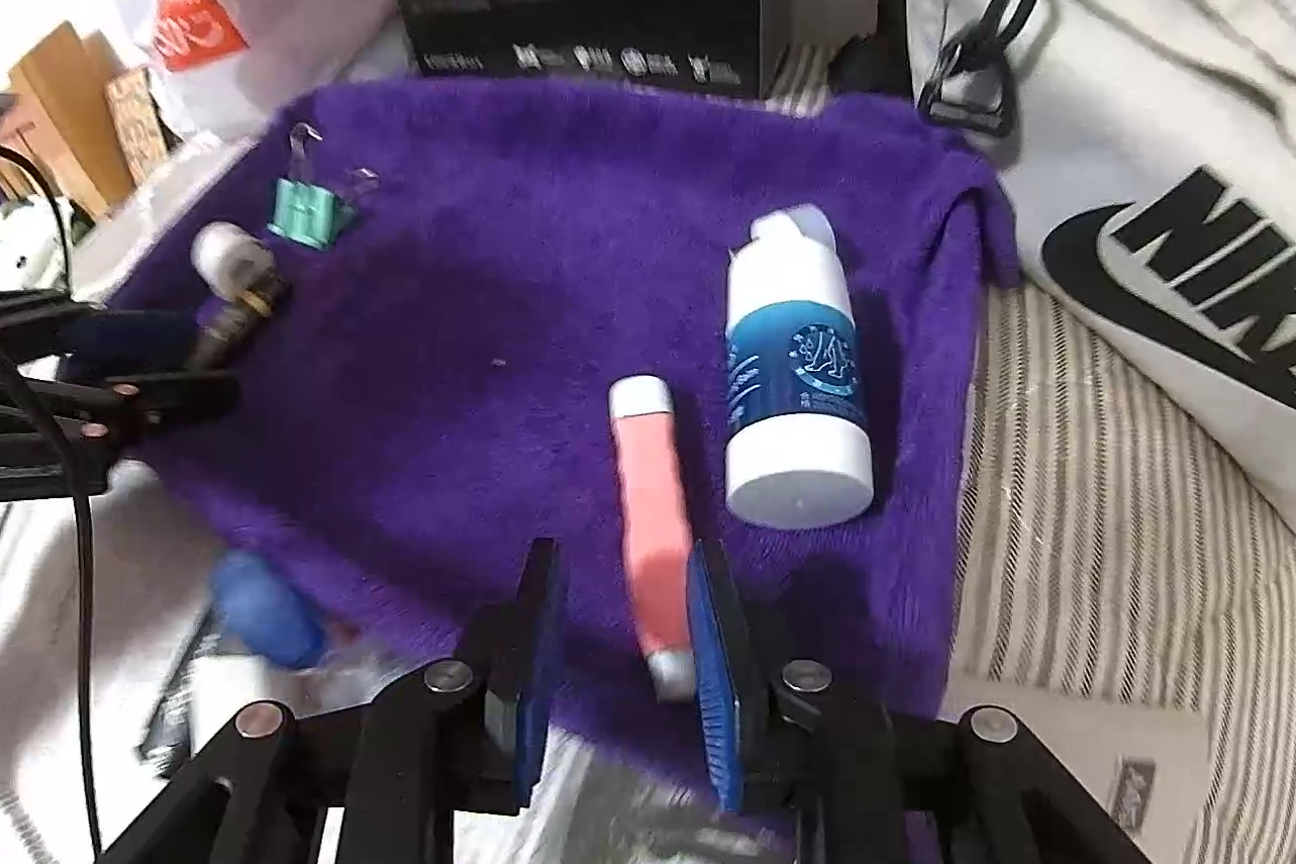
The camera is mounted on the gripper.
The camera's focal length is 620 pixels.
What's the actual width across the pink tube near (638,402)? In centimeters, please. 1.7 centimeters wide.
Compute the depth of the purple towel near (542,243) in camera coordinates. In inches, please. The purple towel near (542,243) sits about 9.1 inches away.
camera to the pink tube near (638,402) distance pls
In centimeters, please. Roughly 17.2 centimeters from the viewpoint.
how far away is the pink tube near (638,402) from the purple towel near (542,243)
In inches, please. Straight line: 3.6 inches.
